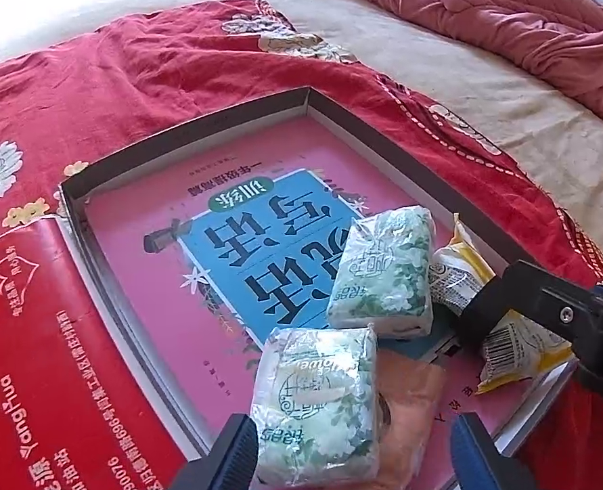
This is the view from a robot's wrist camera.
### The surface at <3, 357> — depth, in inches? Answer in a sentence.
The depth of the surface at <3, 357> is 4.8 in.

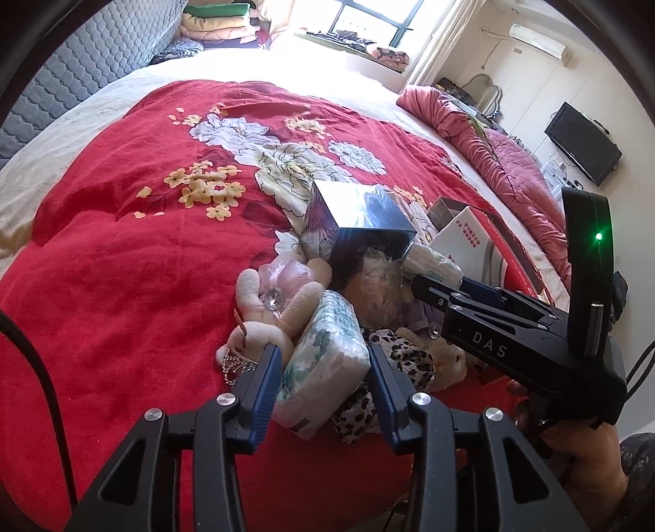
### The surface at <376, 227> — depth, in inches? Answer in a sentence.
The depth of the surface at <376, 227> is 7.3 in.

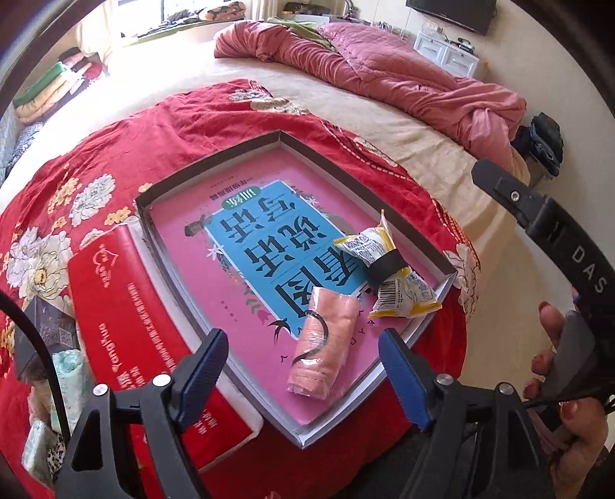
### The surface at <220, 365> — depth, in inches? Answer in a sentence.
The depth of the surface at <220, 365> is 3.8 in.

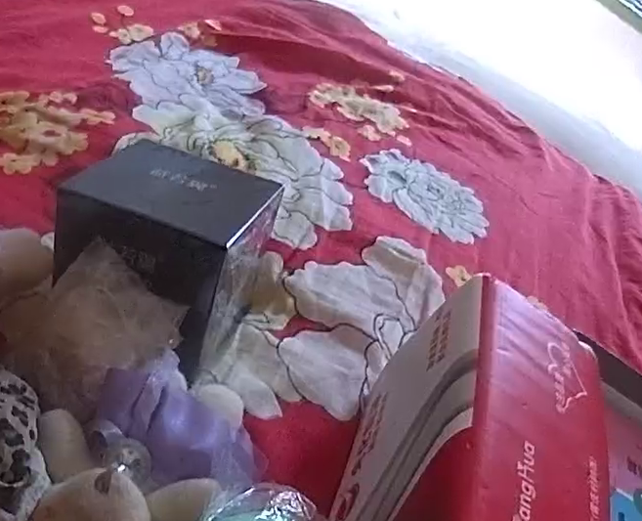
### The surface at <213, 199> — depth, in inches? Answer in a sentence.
The depth of the surface at <213, 199> is 9.6 in.

